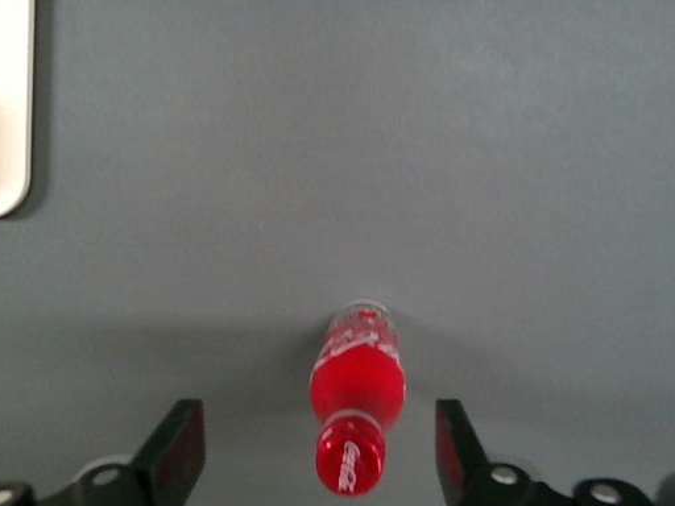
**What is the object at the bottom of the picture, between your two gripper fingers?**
A small soda bottle

**How long would a straight line from the bottle at (357, 381) to the surface at (176, 133) be in centimetres? Leave out the unit.**
23.9

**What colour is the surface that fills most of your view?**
Grey

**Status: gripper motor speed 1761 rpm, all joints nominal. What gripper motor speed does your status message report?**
The reported gripper motor speed is 1761 rpm.

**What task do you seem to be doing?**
I seem to be lining up my gripper to grasp a bottle.

